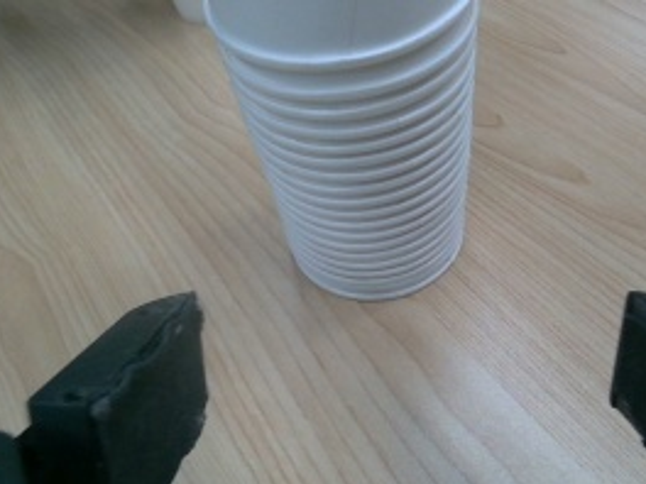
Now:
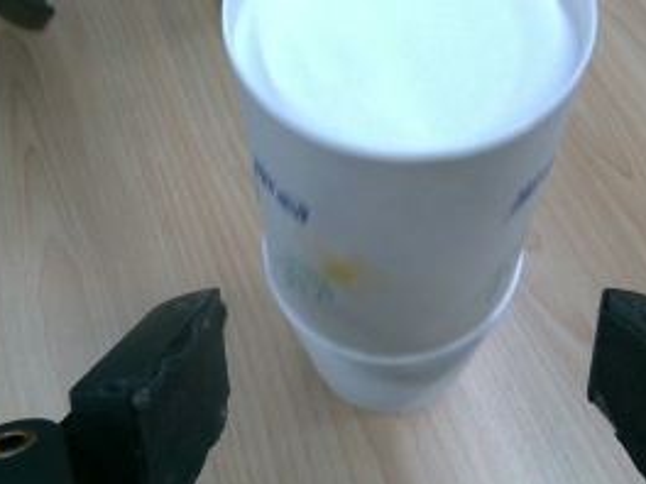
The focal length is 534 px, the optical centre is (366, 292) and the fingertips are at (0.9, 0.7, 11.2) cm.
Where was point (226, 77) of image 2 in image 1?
[159, 79]
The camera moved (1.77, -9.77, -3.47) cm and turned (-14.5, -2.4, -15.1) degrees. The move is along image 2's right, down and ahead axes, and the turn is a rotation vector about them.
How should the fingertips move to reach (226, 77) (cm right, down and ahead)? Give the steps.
In image 1: (159, 79)
Lens distortion: small
Without the rotation = (159, 79) rotated by (14.5, 2.4, 15.1) degrees = (244, -148)
Parallax in y = -148 - 77 = -225 px
Pixels from centre = -148 - 292 = -440 px
Depth = (focal length * move down - pixels from centre * move ahead) / parallax = (534 * (-9.77) - (-440) * (-3.47)) / (-225) = (-5217.18 - 1526.8) / (-225) = -6743.98 / (-225) = 30.0 cm
Right of the camera = (x - centre x) * depth / focal length = (226 - 366) * 30.0 / 534 = -7.9 cm
Down from the camera = (y - centre y) * depth / focal length = (77 - 292) * 30.0 / 534 = -12.1 cm
Offset = (right, down, depth) - fingertips = (-7.9, -12.1, 30.0) - (0.9, 0.7, 11.2) = (-8.8, -12.8, 18.8) cm
Between the fingers? no
